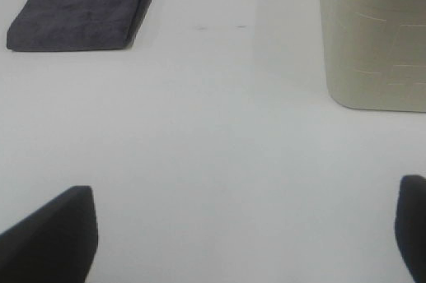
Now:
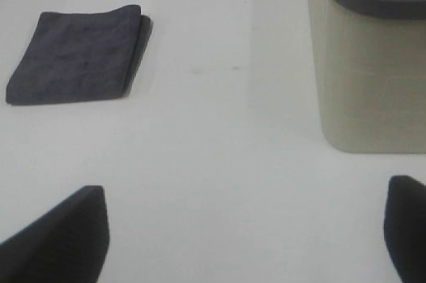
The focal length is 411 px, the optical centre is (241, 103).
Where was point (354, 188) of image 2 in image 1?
[356, 145]
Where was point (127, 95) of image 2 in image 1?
[130, 47]
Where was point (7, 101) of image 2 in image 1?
[8, 47]
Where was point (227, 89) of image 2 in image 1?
[231, 46]
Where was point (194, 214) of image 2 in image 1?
[194, 162]
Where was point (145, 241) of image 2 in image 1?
[144, 185]
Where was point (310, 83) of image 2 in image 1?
[316, 44]
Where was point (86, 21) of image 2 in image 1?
out of view
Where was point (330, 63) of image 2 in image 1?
[342, 11]
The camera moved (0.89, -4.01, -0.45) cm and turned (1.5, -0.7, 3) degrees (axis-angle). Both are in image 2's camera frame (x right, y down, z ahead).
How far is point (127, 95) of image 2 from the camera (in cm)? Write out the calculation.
Match in image 1: (130, 47)
Lens distortion: small
Corrected for the turn = (130, 47) rotated by (-1.5, 0.7, -3) degrees = (133, 64)
Disparity in y = 64 − 95 = -31 px
Pixels from centre = 64 − 103 = -39 px
Depth = (focal length × move down − pixels from centre × move ahead) ÷ disparity = (411 × (-4.01) − (-39) × (-0.45)) ÷ (-31) = (-1648.11 − 17.55) ÷ (-31) = -1665.66 ÷ (-31) = 53.7 cm
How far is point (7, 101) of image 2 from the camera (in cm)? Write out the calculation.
Match in image 1: (8, 47)
Lens distortion: small
Corrected for the turn = (8, 47) rotated by (-1.5, 0.7, -3) degrees = (13, 70)
Disparity in y = 70 − 101 = -31 px
Pixels from centre = 70 − 103 = -33 px
Depth = (focal length × move down − pixels from centre × move ahead) ÷ disparity = (411 × (-4.01) − (-33) × (-0.45)) ÷ (-31) = (-1648.11 − 14.85) ÷ (-31) = -1662.96 ÷ (-31) = 53.6 cm
